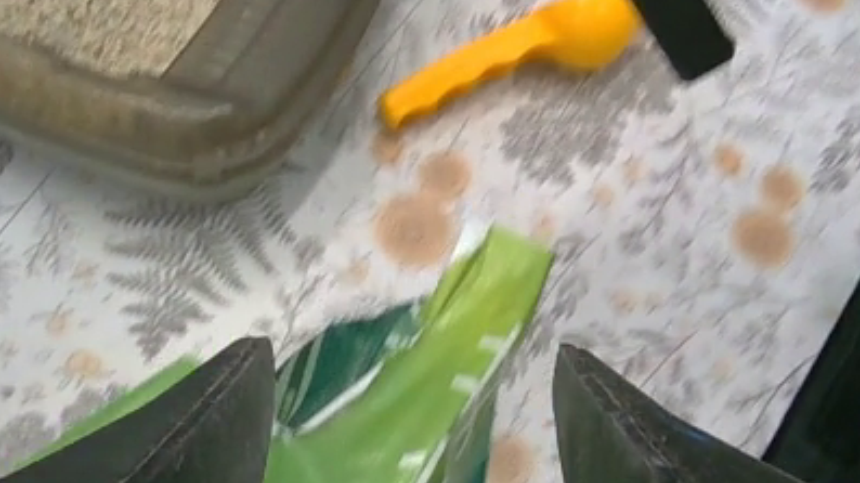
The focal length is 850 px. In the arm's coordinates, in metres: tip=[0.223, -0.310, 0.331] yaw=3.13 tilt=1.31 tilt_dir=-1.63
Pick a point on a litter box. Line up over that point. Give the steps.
Litter box: pixel (200, 124)
Where the gripper would land: (346, 479)
Error right in the picture ≈ -0.067 m
Error up in the picture ≈ 0.180 m
Picture right, in the arm's axes = (cos(yaw), sin(yaw)) = (cos(3.13), sin(3.13)) = (-1.000, 0.012)
Picture up, in the arm's axes = (-sin(yaw), cos(yaw)) = (-0.012, -1.000)
Move = error right × picture right + error up × picture up = -0.067 × (-1.000, 0.012) + 0.180 × (-0.012, -1.000) = (0.065, -0.181) m
Goal = tip + move = (0.223, -0.310) + (0.065, -0.181) = (0.288, -0.491) m
Length of the move = √(0.065² + (-0.181)²) = 0.192 m
Lined up before moving (within 0.02 m)? 0.192 ≥ 0.02, so no
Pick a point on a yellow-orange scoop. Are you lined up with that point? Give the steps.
Yellow-orange scoop: pixel (583, 31)
Where the gripper would land: (346, 479)
Error right in the picture ≈ 0.145 m
Error up in the picture ≈ 0.295 m
Picture right, in the arm's axes = (cos(yaw), sin(yaw)) = (cos(3.13), sin(3.13)) = (-1.000, 0.012)
Picture up, in the arm's axes = (-sin(yaw), cos(yaw)) = (-0.012, -1.000)
Move = error right × picture right + error up × picture up = 0.145 × (-1.000, 0.012) + 0.295 × (-0.012, -1.000) = (-0.149, -0.293) m
Goal = tip + move = (0.223, -0.310) + (-0.149, -0.293) = (0.074, -0.603) m
Length of the move = √((-0.149)² + (-0.293)²) = 0.329 m
Lined up (within 0.02 m)? 0.329 ≥ 0.02, so no
